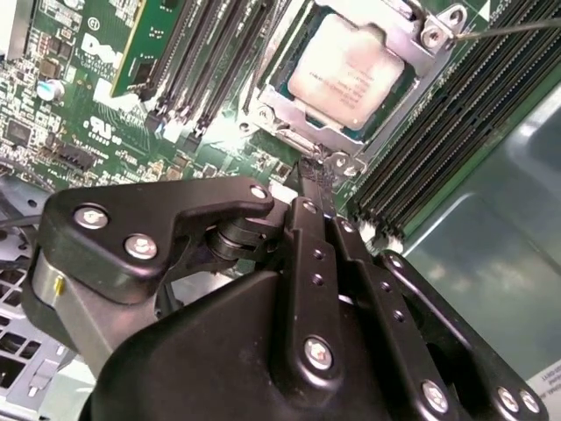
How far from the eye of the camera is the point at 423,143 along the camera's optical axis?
181mm

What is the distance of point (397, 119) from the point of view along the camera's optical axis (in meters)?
0.175

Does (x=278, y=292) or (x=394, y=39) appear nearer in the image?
(x=278, y=292)

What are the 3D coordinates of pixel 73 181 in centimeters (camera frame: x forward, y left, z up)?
(19.9, 11.9, 1.5)

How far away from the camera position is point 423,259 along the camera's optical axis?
196 mm

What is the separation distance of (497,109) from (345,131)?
0.076 m

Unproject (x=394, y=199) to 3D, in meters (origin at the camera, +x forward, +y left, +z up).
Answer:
(0.197, -0.065, 0.005)

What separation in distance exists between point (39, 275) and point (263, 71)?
12.9 centimetres

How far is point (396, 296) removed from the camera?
3.67 inches

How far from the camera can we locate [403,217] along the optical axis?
0.664 ft

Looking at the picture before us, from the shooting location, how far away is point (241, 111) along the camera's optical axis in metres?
0.175

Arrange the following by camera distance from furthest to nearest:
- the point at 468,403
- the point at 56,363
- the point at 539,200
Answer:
the point at 56,363, the point at 539,200, the point at 468,403

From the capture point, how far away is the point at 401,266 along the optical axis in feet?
0.387

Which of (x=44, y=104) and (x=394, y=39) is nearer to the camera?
(x=394, y=39)

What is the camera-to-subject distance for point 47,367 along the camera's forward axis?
191mm

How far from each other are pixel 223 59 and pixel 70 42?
7.3 centimetres

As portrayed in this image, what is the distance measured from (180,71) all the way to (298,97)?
2.25 inches
